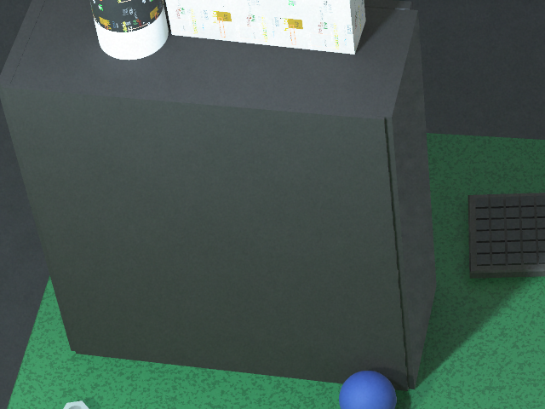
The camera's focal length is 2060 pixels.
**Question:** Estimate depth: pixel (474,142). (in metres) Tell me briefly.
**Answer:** 2.70 meters from the camera.

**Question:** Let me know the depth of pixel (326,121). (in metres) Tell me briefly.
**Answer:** That's 2.12 meters.

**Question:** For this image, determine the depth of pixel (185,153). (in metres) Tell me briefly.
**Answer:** Approximately 2.21 meters.

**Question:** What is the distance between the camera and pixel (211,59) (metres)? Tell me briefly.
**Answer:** It's roughly 2.19 meters from the lens.

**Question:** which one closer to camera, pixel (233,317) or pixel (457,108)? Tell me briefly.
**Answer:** It's pixel (233,317).

